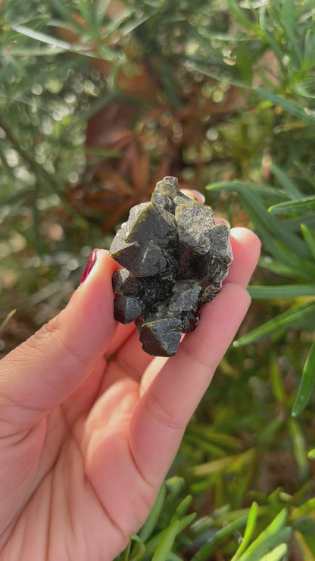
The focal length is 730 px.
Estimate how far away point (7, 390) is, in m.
0.219
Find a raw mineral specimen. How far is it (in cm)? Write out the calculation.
Location: (167, 266)
Opposite edges: (152, 354), (176, 180)
Size in the image = sqrt((176 - 152)^2 + (354 - 180)^2) = 176 px
True size ≈ 5.3 cm
Distance = focal length * true size / size in the image = 730 * 5.3 / 176 = 22.0 cm
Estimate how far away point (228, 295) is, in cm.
22.8
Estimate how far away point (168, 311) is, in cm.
22.1
